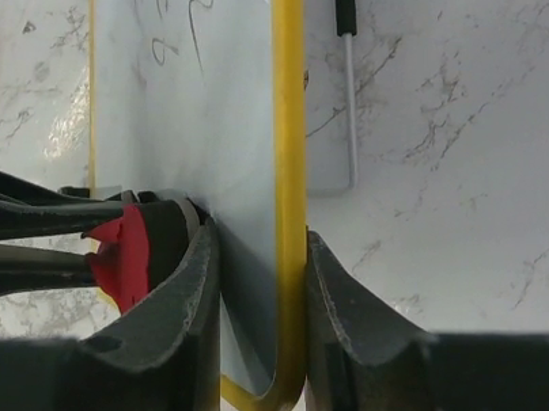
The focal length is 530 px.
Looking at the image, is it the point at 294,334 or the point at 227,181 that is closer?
the point at 294,334

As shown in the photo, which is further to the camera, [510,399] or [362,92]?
[362,92]

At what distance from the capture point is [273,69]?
11.9 centimetres

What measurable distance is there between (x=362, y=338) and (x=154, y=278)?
0.262 feet

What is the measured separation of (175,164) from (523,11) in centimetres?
18.1

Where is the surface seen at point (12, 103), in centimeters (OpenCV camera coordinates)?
(-17.3, -6.8, 34.6)

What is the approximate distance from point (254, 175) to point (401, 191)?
0.497 feet

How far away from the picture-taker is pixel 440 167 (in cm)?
25.7

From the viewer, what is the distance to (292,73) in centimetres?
11.7

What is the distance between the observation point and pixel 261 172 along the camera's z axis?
12.6cm

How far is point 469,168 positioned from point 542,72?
0.055 metres

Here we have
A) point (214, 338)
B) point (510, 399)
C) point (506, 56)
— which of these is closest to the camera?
point (510, 399)

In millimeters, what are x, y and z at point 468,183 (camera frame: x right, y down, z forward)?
(93, -11, 254)

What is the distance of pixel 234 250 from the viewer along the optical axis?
138 millimetres

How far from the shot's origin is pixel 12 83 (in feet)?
1.135

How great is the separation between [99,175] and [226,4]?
0.163 m

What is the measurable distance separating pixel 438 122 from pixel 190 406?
0.210 meters

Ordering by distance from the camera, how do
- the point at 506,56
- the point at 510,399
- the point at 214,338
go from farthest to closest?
the point at 506,56 → the point at 214,338 → the point at 510,399

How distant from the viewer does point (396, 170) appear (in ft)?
0.868

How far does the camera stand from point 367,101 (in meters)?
0.268

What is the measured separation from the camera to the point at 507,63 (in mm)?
246

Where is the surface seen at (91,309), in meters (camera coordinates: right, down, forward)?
(-0.112, 0.063, 0.328)

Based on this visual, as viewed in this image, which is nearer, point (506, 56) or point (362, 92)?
point (506, 56)
